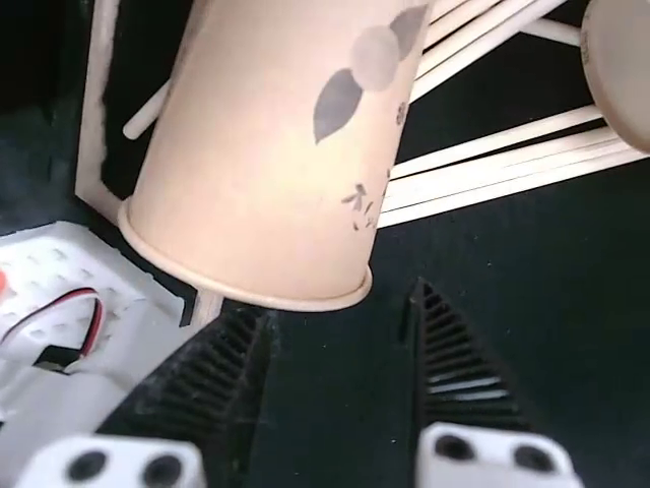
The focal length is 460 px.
Q: The paper cup at (273, 151): less than 190 millimeters from camera?
A: yep
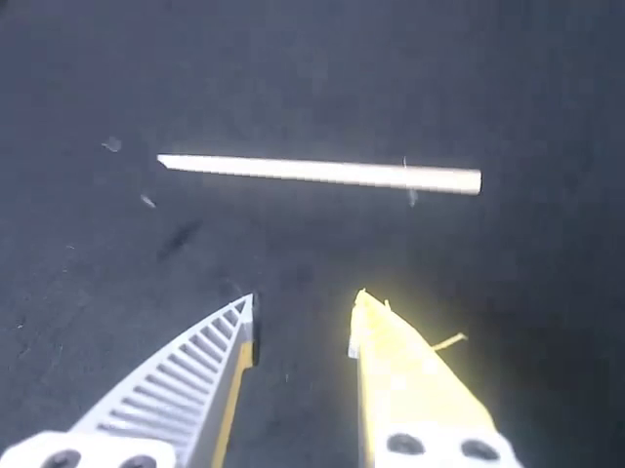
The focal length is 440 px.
Q: The surface at (620, 406): less than 510 millimeters from camera?
A: yep
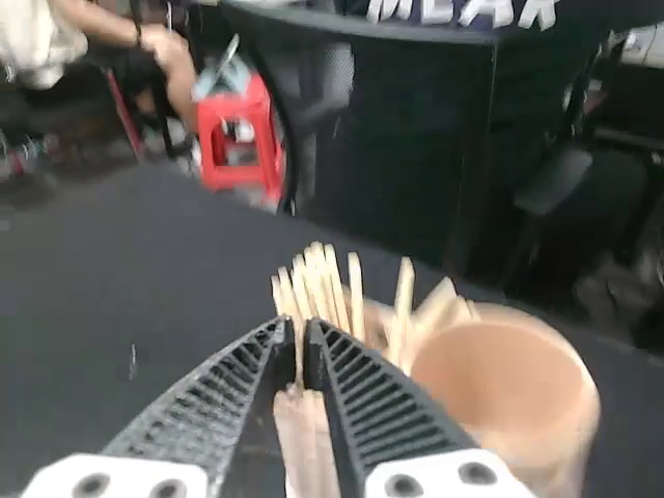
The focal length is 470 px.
Q: The surface at (11, 329): less than 270 millimeters from camera?
A: nope
